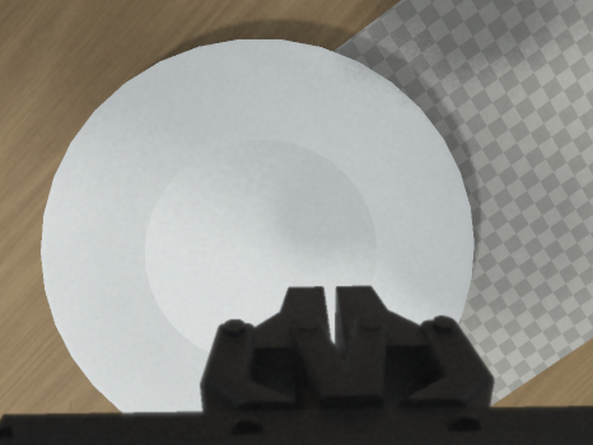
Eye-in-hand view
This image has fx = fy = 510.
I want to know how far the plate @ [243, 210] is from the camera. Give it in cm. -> 27.1 centimetres
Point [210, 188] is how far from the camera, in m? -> 0.267 metres
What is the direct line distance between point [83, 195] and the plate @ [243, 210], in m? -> 0.080 metres
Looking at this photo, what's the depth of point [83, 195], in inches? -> 9.8 inches
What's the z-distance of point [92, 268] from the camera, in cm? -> 26.0 centimetres
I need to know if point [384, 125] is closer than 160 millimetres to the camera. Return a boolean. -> false
